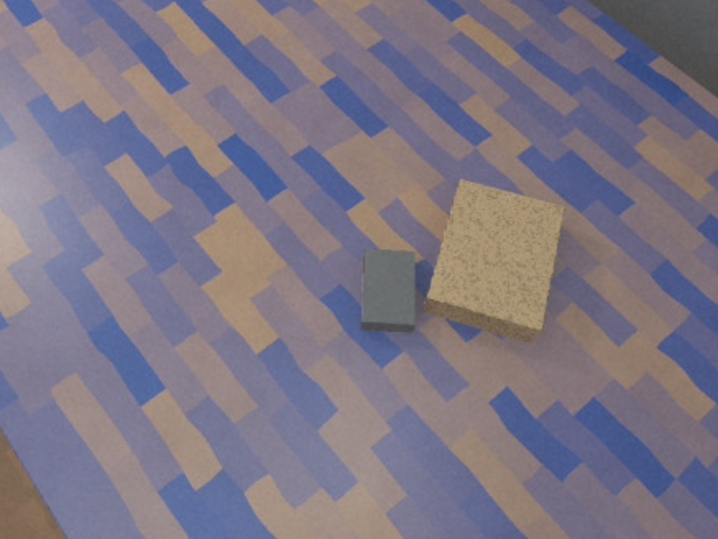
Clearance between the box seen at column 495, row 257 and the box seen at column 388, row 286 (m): 0.009
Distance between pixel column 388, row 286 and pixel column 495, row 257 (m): 0.107
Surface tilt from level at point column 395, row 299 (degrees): 0
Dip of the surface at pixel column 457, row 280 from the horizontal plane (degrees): 0
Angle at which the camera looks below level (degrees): 63
